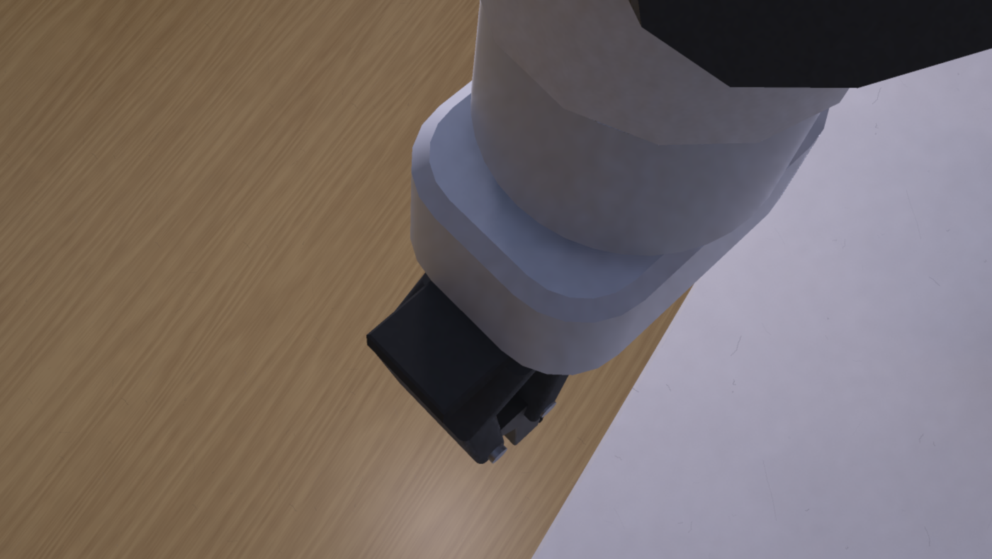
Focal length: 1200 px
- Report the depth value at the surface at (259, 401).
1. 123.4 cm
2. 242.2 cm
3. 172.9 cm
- 1
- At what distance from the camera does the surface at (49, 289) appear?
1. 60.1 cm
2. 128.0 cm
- 2
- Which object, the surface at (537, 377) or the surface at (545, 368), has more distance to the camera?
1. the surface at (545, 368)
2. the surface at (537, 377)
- 2
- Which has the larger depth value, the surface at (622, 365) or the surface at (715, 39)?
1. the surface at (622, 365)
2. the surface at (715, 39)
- 1
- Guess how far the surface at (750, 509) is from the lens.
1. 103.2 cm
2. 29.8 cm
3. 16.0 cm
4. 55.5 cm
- 4
